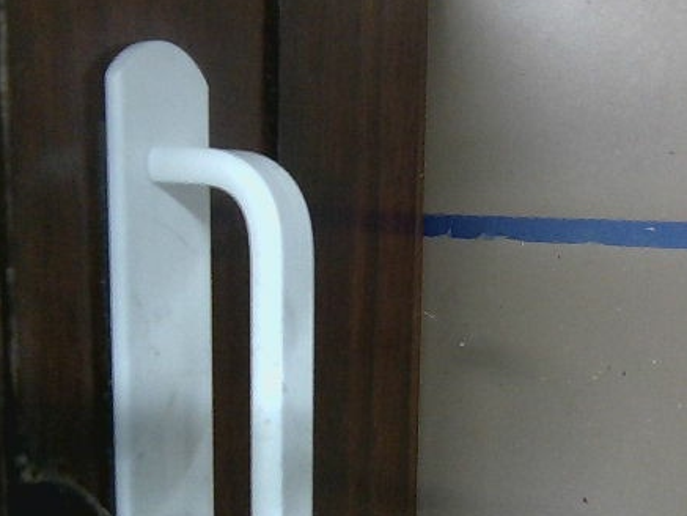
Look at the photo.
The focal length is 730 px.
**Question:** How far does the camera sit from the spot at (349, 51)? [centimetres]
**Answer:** 23.2 cm

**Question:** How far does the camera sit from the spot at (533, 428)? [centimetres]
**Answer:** 28.6 cm

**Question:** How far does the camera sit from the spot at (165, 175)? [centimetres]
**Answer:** 14.7 cm

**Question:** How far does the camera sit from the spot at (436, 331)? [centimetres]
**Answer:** 30.3 cm

